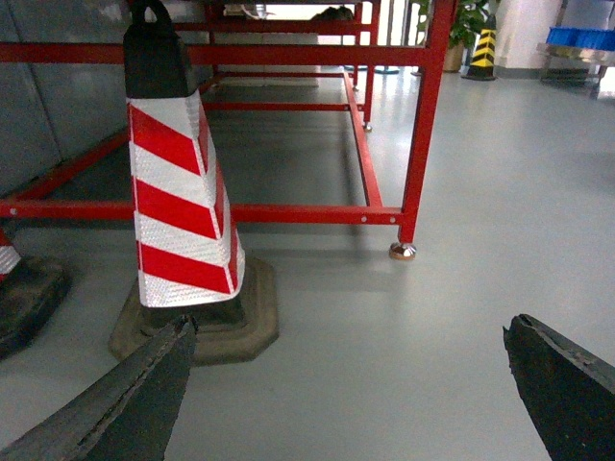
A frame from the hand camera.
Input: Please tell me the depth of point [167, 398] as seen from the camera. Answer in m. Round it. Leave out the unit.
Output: 0.09
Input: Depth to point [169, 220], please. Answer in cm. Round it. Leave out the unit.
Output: 73
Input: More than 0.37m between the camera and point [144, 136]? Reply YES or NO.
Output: YES
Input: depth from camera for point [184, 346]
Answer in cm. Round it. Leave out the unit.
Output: 10
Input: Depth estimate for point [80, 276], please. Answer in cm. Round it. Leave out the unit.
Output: 106
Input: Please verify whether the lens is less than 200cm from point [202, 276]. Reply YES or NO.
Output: YES
